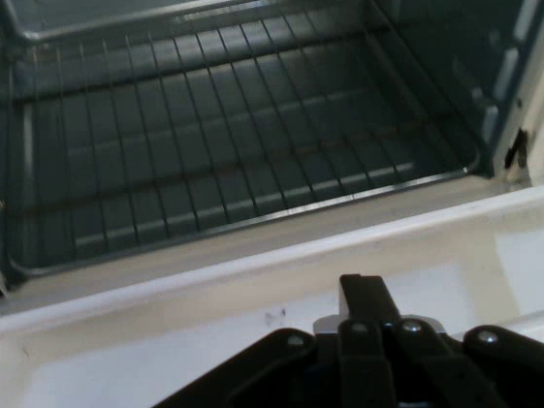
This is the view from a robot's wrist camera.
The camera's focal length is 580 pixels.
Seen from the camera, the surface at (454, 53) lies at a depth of 46.4 cm.
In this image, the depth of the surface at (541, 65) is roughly 37.5 cm.
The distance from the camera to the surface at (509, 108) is 41.1 cm.
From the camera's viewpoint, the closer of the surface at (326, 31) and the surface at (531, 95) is the surface at (531, 95).
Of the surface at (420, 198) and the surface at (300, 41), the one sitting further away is the surface at (300, 41).
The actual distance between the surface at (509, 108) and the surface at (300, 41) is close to 24.2 cm.
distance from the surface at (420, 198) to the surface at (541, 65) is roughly 12.8 cm
